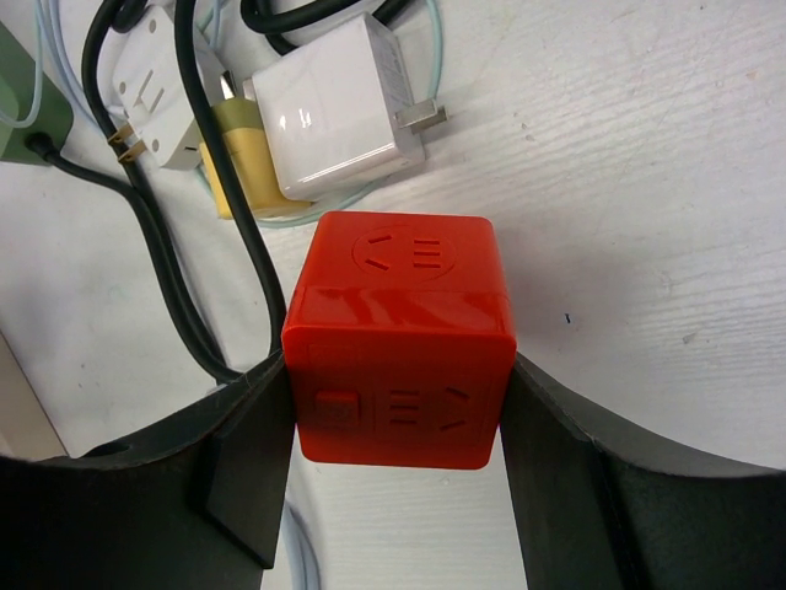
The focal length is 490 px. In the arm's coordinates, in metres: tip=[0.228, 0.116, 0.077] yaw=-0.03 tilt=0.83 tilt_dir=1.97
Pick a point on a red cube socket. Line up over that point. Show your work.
Red cube socket: pixel (399, 341)
Where the gripper would land: (398, 360)
Error right in the picture ≈ 0.014 m
Error up in the picture ≈ 0.013 m
Picture right, in the arm's axes = (cos(yaw), sin(yaw)) = (cos(-0.03), sin(-0.03)) = (1.000, -0.030)
Picture up, in the arm's axes = (-sin(yaw), cos(yaw)) = (0.030, 1.000)
Move = error right × picture right + error up × picture up = 0.014 × (1.000, -0.030) + 0.013 × (0.030, 1.000) = (0.014, 0.013) m
Goal = tip + move = (0.228, 0.116) + (0.014, 0.013) = (0.242, 0.129) m
Distance to move = √(0.014² + 0.013²) = 0.019 m
Lined up to begin with (within 0.02 m)? 0.019 < 0.02, so yes
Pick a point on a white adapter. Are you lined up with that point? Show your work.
White adapter: pixel (332, 98)
Where the gripper would land: (398, 360)
Error right in the picture ≈ -0.041 m
Error up in the picture ≈ 0.089 m
Picture right, in the arm's axes = (cos(yaw), sin(yaw)) = (cos(-0.03), sin(-0.03)) = (1.000, -0.030)
Picture up, in the arm's axes = (-sin(yaw), cos(yaw)) = (0.030, 1.000)
Move = error right × picture right + error up × picture up = -0.041 × (1.000, -0.030) + 0.089 × (0.030, 1.000) = (-0.038, 0.090) m
Goal = tip + move = (0.228, 0.116) + (-0.038, 0.090) = (0.190, 0.206) m
Distance to move = √((-0.038)² + 0.090²) = 0.098 m
Lined up (within 0.02 m)? 0.098 ≥ 0.02, so no
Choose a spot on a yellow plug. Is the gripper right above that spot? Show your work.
Yellow plug: pixel (238, 117)
Where the gripper would land: (398, 360)
Error right in the picture ≈ -0.079 m
Error up in the picture ≈ 0.084 m
Picture right, in the arm's axes = (cos(yaw), sin(yaw)) = (cos(-0.03), sin(-0.03)) = (1.000, -0.030)
Picture up, in the arm's axes = (-sin(yaw), cos(yaw)) = (0.030, 1.000)
Move = error right × picture right + error up × picture up = -0.079 × (1.000, -0.030) + 0.084 × (0.030, 1.000) = (-0.076, 0.086) m
Goal = tip + move = (0.228, 0.116) + (-0.076, 0.086) = (0.152, 0.202) m
Distance to move = √((-0.076)² + 0.086²) = 0.115 m
Lined up (within 0.02 m)? 0.115 ≥ 0.02, so no
